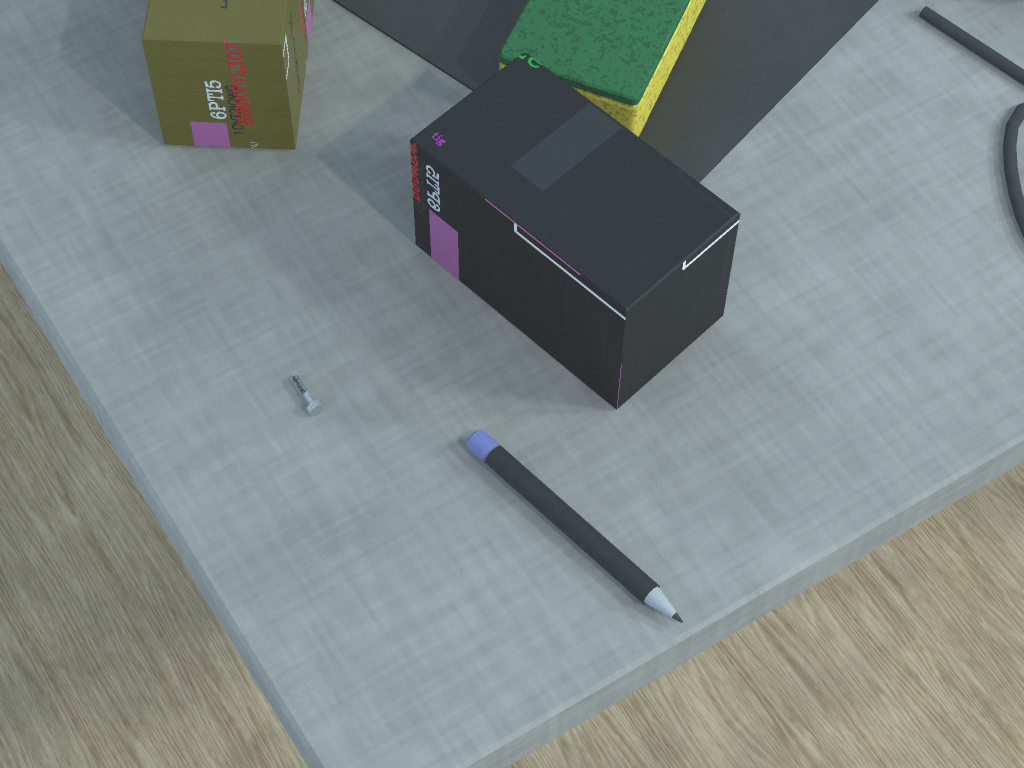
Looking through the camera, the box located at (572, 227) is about 0.83 m away.
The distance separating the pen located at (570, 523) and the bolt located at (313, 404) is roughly 0.12 m.
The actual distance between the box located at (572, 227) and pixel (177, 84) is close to 0.20 m.
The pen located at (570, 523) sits 0.83 m from the camera.
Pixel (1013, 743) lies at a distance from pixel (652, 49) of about 0.84 m.
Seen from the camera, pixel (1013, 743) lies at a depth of 1.57 m.
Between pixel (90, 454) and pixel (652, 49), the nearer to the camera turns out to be pixel (652, 49).
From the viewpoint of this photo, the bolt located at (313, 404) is 0.86 m away.
